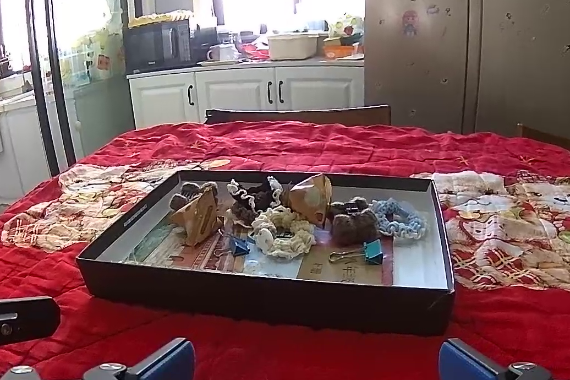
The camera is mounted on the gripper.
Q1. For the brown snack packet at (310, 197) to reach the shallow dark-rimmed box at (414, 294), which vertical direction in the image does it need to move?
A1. down

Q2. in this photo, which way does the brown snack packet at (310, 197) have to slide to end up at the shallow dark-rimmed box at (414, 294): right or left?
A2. right

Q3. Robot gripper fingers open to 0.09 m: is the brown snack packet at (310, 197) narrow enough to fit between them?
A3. yes

